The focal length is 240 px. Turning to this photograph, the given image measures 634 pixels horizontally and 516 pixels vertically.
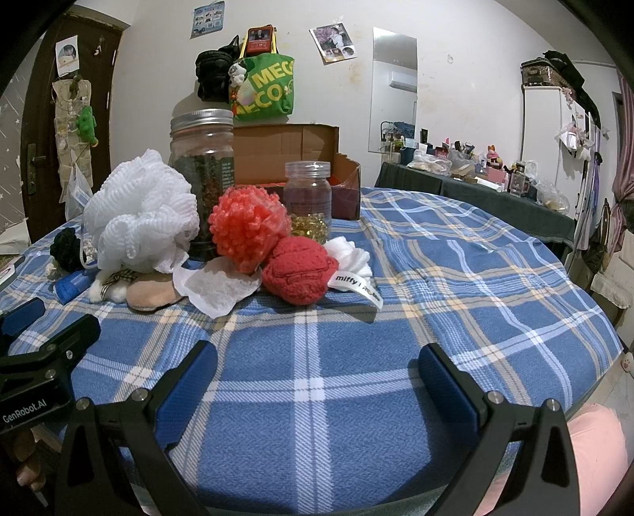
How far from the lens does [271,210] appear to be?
5.26 inches

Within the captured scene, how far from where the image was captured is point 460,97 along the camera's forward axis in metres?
1.086

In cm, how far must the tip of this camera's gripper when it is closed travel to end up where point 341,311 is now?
2.4

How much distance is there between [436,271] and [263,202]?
14.1cm

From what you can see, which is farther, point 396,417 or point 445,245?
point 445,245

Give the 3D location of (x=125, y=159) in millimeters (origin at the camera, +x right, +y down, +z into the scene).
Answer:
(-1298, -784, 1113)

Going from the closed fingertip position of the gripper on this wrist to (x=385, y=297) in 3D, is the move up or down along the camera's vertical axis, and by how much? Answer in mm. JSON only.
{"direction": "up", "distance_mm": 22}

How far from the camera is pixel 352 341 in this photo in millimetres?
121

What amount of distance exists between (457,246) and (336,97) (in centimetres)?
132.3

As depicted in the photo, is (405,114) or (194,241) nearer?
(194,241)

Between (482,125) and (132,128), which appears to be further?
(482,125)

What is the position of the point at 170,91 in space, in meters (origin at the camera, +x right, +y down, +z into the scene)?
(-0.894, -1.120, 0.952)

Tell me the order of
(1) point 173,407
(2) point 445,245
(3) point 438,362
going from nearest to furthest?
(1) point 173,407 < (3) point 438,362 < (2) point 445,245

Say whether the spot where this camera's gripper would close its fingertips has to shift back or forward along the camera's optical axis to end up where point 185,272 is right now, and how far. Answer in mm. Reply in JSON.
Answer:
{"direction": "forward", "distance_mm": 19}

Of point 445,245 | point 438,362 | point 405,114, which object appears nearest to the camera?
point 438,362

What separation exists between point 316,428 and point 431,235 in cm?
26.2

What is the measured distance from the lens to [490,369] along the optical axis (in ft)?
0.322

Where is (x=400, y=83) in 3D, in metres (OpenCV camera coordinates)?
(0.496, -1.156, 1.063)

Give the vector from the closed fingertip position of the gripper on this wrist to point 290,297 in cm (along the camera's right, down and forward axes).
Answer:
(-1.6, -2.5, 0.4)

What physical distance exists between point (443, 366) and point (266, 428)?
0.074 m

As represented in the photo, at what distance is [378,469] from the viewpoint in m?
0.063

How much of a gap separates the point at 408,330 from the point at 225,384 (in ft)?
0.328

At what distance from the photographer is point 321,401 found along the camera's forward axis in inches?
3.54

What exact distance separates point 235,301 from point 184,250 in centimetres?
6.3

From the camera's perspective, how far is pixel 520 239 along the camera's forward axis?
257 mm

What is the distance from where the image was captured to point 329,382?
0.325 ft

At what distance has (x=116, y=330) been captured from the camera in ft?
0.363
